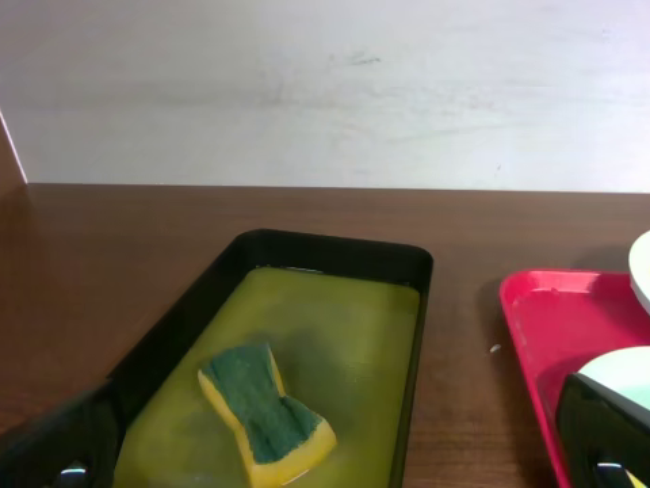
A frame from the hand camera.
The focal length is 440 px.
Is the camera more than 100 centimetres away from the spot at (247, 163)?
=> no
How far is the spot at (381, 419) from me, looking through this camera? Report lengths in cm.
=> 28.5 centimetres
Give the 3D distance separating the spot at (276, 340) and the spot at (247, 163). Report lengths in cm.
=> 33.9 centimetres
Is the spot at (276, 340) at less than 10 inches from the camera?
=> no
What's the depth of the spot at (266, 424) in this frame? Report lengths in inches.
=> 10.4 inches
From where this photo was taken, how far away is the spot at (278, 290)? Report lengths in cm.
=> 41.4 centimetres
